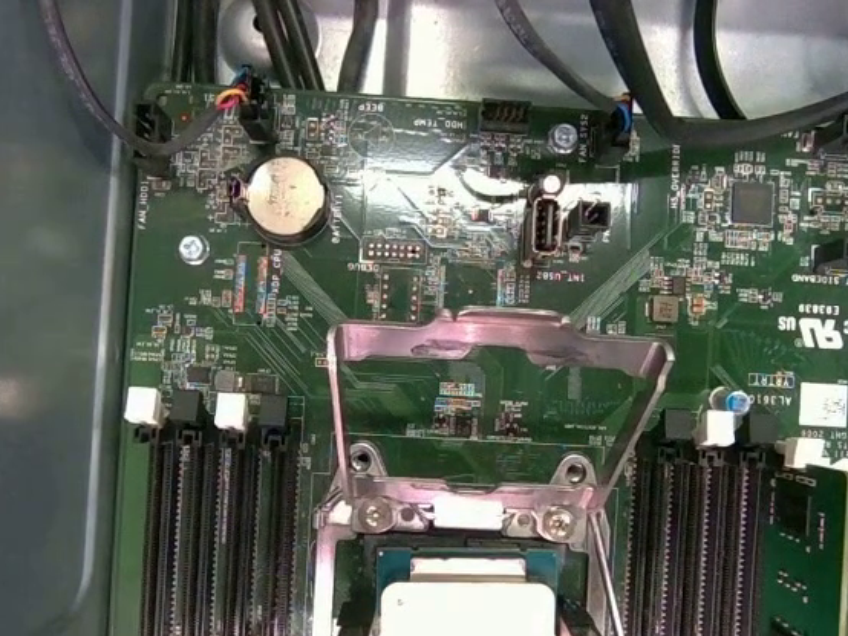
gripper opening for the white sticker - 0.013 m
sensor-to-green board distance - 0.159 m
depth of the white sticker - 0.161 m
